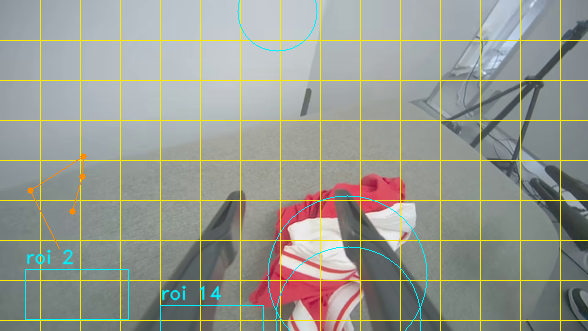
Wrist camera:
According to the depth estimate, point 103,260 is 23.4 cm from the camera.
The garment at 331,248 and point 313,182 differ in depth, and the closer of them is the garment at 331,248.
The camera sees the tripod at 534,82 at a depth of 87.4 cm.
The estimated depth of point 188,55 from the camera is 45.6 cm.
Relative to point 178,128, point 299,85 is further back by 13.0 cm.
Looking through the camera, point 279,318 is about 22.9 cm away.
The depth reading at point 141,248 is 24.9 cm.
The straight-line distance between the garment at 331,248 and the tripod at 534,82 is 125.5 cm.
